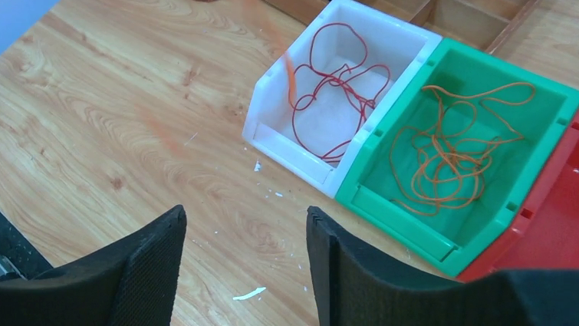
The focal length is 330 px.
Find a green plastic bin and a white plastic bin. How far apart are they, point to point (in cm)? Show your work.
Green plastic bin: pixel (485, 71), depth ≈ 30.0 cm
White plastic bin: pixel (402, 44), depth ≈ 33.6 cm
Offset in the image plane ≈ 7.2 cm
Depth offset = 33.6 - 30.0 = 3.6 cm
Total distance = √(offset in the image plane² + depth offset²) = √(7.2² + 3.6²) = 8.0 cm
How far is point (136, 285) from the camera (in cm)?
8.8
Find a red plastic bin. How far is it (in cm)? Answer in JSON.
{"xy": [541, 242], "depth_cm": 29.9}
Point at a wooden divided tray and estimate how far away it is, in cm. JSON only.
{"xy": [474, 16], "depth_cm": 36.2}
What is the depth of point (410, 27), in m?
0.32
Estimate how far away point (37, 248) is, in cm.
38.4
